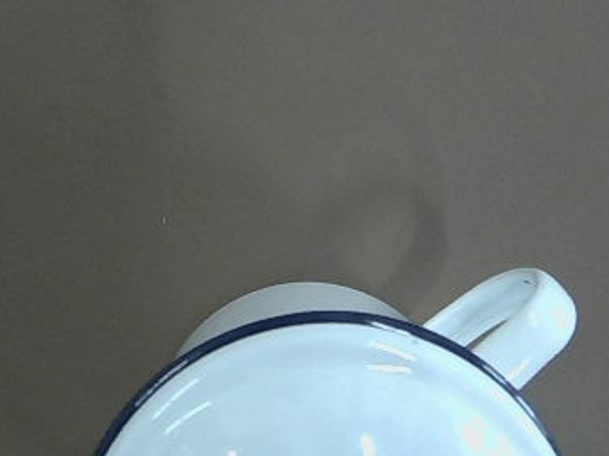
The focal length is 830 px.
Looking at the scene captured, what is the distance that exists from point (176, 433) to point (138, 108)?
12.7 centimetres

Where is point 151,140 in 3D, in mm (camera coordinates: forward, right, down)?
(267, -49, -28)

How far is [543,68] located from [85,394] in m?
0.183

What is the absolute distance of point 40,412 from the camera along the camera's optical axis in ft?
0.894

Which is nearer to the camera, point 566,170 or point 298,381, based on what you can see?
point 298,381

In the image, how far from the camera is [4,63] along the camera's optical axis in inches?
10.39

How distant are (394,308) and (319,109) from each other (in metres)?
0.069

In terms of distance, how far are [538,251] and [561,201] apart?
0.018 metres

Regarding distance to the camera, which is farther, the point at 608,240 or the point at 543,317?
the point at 608,240

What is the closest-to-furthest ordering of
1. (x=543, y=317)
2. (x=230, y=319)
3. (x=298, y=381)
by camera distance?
1. (x=298, y=381)
2. (x=543, y=317)
3. (x=230, y=319)

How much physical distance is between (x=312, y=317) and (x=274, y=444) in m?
0.027

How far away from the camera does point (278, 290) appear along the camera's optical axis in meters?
0.269

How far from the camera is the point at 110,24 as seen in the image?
26.4 centimetres

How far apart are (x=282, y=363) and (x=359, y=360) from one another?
0.016m

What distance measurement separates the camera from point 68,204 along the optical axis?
268 millimetres

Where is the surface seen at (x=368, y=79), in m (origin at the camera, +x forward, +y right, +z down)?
(0.269, 0.021, -0.048)

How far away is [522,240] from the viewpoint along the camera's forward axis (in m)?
0.274

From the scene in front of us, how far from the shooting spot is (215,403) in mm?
172

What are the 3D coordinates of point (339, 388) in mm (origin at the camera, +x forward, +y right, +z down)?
(171, 7, 33)

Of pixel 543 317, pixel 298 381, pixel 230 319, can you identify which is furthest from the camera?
pixel 230 319

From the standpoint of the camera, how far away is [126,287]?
0.888ft

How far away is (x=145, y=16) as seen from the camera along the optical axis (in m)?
0.264
